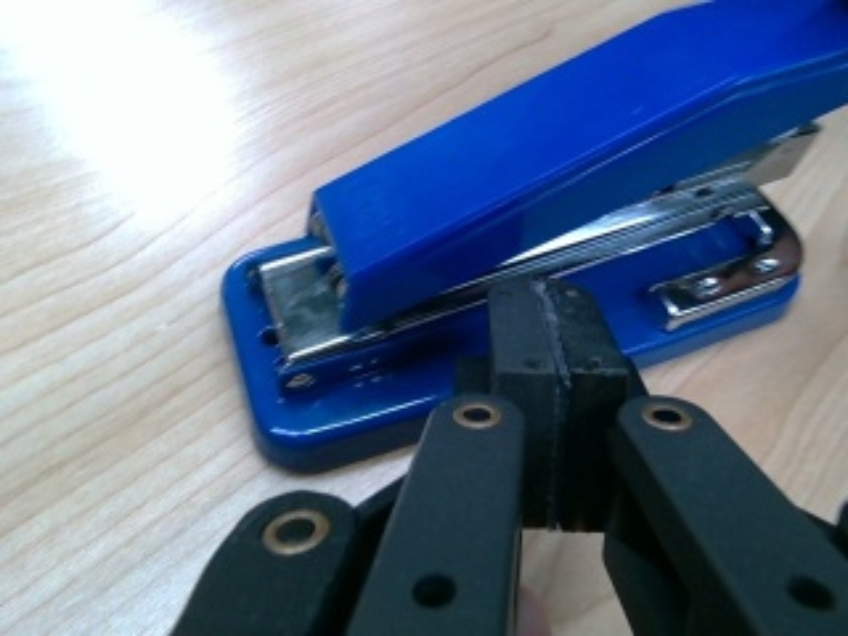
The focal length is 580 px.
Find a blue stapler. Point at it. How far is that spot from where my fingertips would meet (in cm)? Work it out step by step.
Where the fingertips would meet: pixel (528, 328), depth ≈ 11.2 cm
Blue stapler: pixel (584, 184), depth ≈ 9.6 cm
Forward = object depth - fingertip depth = 9.6 - 11.2 = -1.6 cm
Right of the fingertips ≈ 0.8 cm
Down from the fingertips ≈ -2.4 cm
Straight-line distance = √(forward² + right² + down²) = √((-1.6)² + 0.8² + (-2.4)²) = 3.0 cm
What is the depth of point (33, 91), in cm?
16.1
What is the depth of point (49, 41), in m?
0.17
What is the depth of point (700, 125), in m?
0.10
